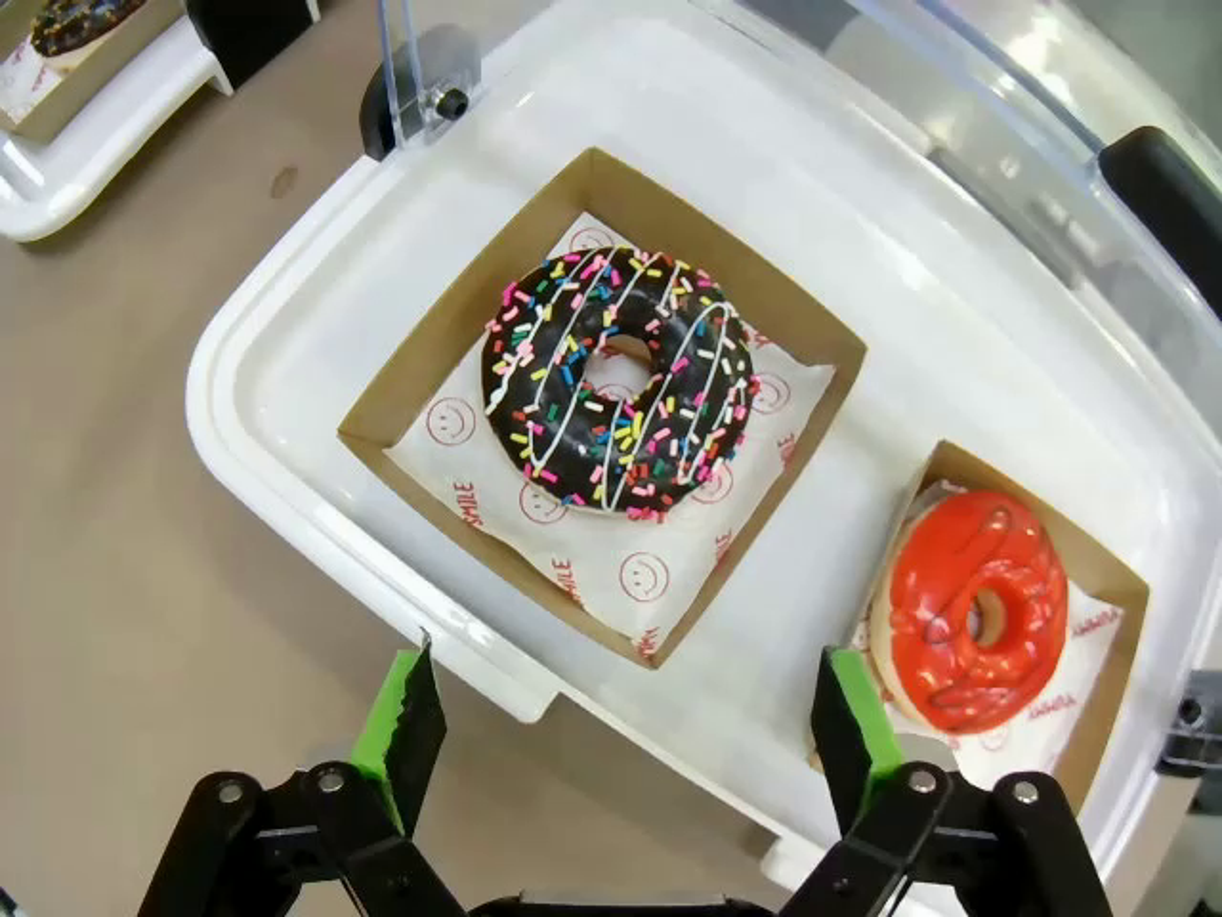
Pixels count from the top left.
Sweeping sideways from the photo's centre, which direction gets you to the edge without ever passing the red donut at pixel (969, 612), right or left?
Left

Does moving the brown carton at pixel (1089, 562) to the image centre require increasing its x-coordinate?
No

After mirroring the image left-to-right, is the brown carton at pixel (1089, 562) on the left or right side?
Left

